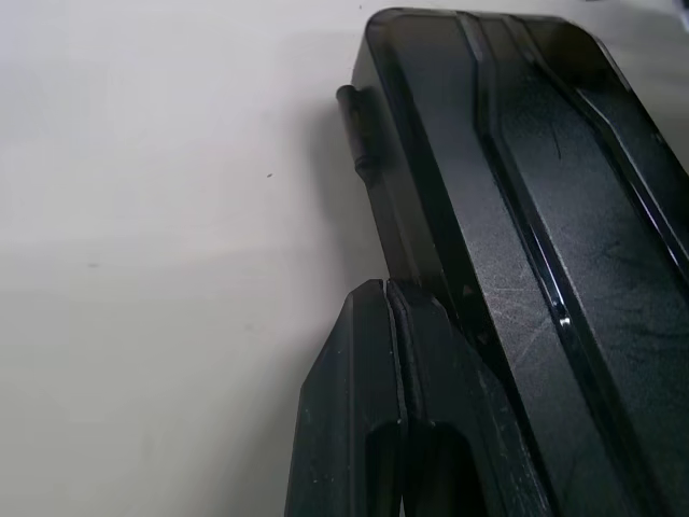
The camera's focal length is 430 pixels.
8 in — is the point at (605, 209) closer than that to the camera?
Yes.

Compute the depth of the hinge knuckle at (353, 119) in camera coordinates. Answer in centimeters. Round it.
Approx. 11 cm.

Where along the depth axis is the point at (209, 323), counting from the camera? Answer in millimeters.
Approx. 94 mm.

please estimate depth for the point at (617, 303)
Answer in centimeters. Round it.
Approx. 8 cm.

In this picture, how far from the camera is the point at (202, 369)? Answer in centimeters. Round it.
Approx. 9 cm.

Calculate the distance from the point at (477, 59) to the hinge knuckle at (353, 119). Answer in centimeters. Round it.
Approx. 4 cm.

